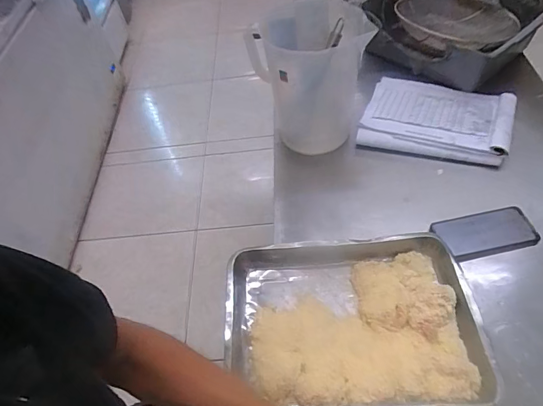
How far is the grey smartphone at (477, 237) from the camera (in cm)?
69.4
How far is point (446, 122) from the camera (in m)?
0.863
